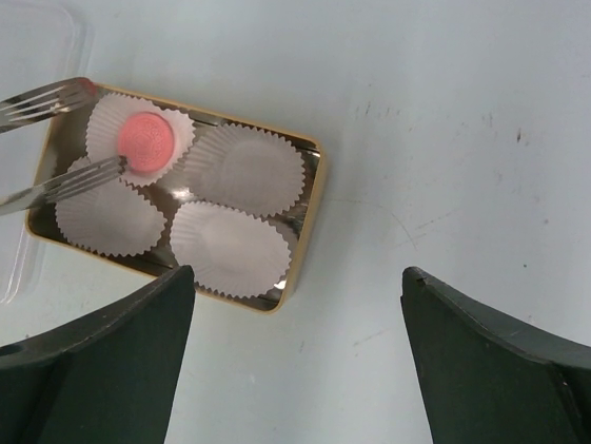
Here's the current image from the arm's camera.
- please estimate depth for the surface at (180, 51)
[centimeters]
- 32.4 cm
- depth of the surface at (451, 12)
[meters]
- 0.291 m
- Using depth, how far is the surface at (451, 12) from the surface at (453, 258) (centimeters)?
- 17.5 cm
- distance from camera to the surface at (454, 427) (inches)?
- 3.9 in
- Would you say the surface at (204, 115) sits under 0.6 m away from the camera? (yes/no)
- yes
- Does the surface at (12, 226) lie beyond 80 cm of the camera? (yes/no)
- no
